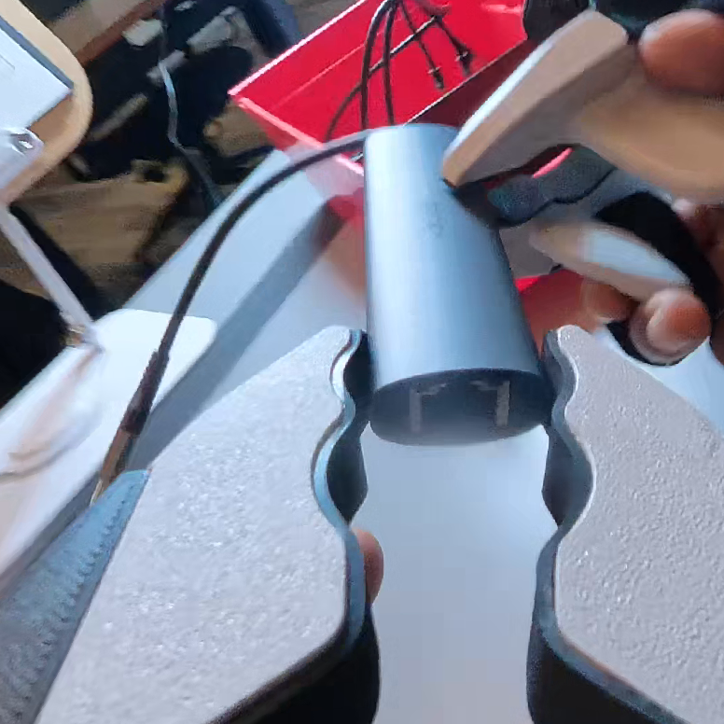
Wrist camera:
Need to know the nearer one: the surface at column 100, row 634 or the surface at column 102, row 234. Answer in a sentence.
I'd say the surface at column 100, row 634.

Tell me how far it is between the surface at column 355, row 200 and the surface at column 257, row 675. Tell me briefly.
About 46.8 centimeters.

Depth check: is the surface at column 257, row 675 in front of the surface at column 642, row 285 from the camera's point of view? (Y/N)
Y

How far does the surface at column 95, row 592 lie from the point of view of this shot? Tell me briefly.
Around 8.0 centimeters.

